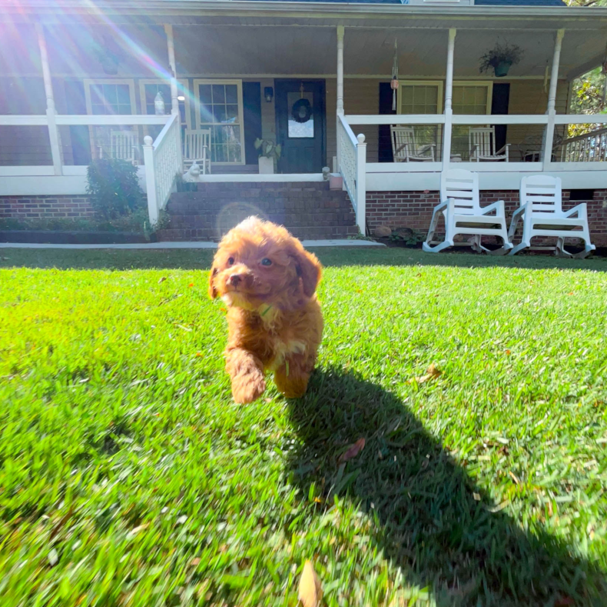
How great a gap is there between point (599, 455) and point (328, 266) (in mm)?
4412

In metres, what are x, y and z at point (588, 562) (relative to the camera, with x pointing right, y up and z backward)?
(0.72, -0.66, -1.03)

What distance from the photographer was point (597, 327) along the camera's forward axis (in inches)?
116

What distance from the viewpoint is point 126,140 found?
35.4ft

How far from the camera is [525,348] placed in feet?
8.32

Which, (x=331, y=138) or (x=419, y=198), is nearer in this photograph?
(x=419, y=198)

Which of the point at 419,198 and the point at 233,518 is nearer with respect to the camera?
the point at 233,518

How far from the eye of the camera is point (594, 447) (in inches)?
60.3

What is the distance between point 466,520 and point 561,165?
10.9 metres

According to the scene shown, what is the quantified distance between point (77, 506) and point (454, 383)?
1.66m

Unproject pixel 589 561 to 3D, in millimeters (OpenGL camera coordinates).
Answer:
(725, -655, -1036)

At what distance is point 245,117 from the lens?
40.7 ft

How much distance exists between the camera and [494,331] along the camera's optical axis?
2881 mm

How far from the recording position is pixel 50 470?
132cm

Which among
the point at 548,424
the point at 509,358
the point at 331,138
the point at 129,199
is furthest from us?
the point at 331,138

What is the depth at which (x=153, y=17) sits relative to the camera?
9.06 m

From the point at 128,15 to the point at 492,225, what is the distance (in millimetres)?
9325

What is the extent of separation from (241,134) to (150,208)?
522 cm

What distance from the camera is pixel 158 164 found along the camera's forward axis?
8604 mm

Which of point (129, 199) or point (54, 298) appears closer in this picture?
point (54, 298)

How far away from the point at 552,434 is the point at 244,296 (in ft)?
4.49

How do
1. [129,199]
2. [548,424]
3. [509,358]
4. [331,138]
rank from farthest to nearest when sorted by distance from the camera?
[331,138] → [129,199] → [509,358] → [548,424]

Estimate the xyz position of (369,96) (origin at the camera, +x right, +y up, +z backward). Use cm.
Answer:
(197, 618, -1259)
